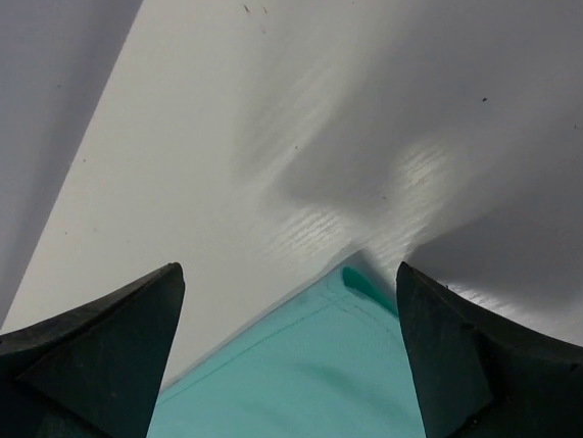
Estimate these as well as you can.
- Is the point at (500,437) or is the point at (360,289) the farther one from the camera?
- the point at (360,289)
- The point at (290,26) — depth?
- 13.1 centimeters
- camera to the point at (391,414) distance pls
- 17.8 centimeters
- The point at (313,69) to the point at (290,26), how far?
- 1.6 centimeters
- How much distance lies between the point at (308,177) and the point at (500,437), point to point?
- 10.3 centimeters
- Distance of the point at (313,69) from the lens?
- 13.3 centimeters
- How far from the camera would you say the point at (515,117) is?
- 10.9 centimeters
- Depth to the point at (308,177), please.
- 15.1 centimeters
